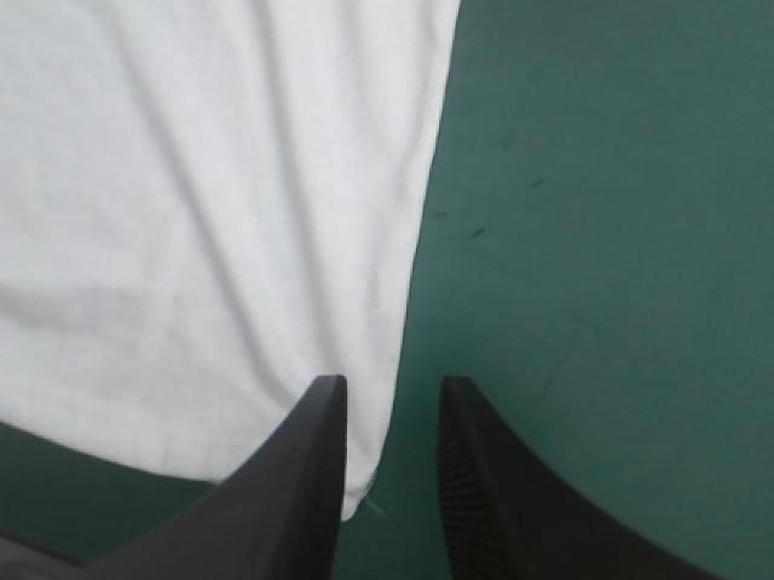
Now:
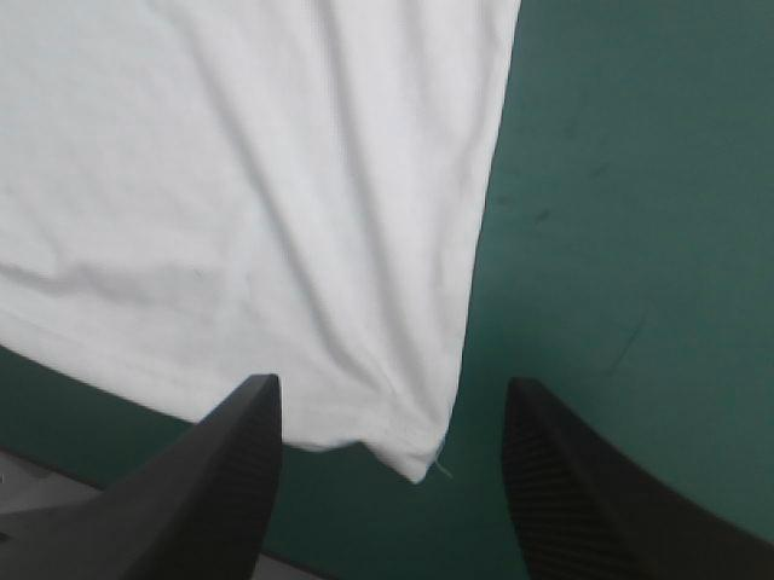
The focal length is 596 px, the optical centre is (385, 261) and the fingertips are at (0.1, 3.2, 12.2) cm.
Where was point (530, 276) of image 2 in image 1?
[465, 296]
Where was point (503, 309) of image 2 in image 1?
[438, 332]
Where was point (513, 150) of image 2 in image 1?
[452, 162]
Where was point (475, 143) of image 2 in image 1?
[413, 152]
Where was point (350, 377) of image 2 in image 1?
[280, 408]
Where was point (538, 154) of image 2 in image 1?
[475, 167]
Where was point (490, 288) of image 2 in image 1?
[426, 309]
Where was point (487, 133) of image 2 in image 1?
[425, 141]
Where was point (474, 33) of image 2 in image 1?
[413, 33]
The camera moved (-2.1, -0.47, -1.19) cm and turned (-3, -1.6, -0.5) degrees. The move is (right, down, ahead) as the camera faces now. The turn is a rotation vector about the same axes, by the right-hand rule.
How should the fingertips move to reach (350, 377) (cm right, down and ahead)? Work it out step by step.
Same point in image 1: (280, 408)
Lens distortion: small
Without the rotation = (280, 408) rotated by (3, 1.6, 0.5) degrees = (297, 374)
Shift in x = 297 - 350 = -53 px
Pixels from centre = 297 - 385 = -88 px
Depth = (focal length × move right - pixels from centre × move ahead) / shift = (596 × (-2.1) - (-88) × (-1.19)) / (-53) = (-1251.6 - 104.72) / (-53) = -1356.32 / (-53) = 25.6 cm
Right of the camera = (x - centre x) × depth / focal length = (350 - 385) × 25.6 / 596 = -1.5 cm
Down from the camera = (y - centre y) × depth / focal length = (377 - 261) × 25.6 / 596 = 5.0 cm
From the fingertips = (right, down, depth) - fingertips = (-1.5, 5.0, 25.6) - (0.1, 3.2, 12.2) = (-1.6, 1.8, 13.4) cm
If I closed now, would that point be between the fingertips? no
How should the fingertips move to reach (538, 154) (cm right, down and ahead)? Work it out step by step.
Same point in image 1: (475, 167)
Lens distortion: small
Without the rotation = (475, 167) rotated by (3, 1.6, 0.5) degrees = (494, 135)
Shift in x = 494 - 538 = -44 px
Pixels from centre = 494 - 385 = 109 px
Depth = (focal length × move right - pixels from centre × move ahead) / shift = (596 × (-2.1) - 109 × (-1.19)) / (-44) = (-1251.6 - (-129.71)) / (-44) = -1121.89 / (-44) = 25.5 cm
Right of the camera = (x - centre x) × depth / focal length = (538 - 385) × 25.5 / 596 = 6.5 cm
Down from the camera = (y - centre y) × depth / focal length = (154 - 261) × 25.5 / 596 = -4.6 cm
From the fingertips = (right, down, depth) - fingertips = (6.5, -4.6, 25.5) - (0.1, 3.2, 12.2) = (6.4, -7.8, 13.3) cm
If I closed now, would that point be between the fingertips? no
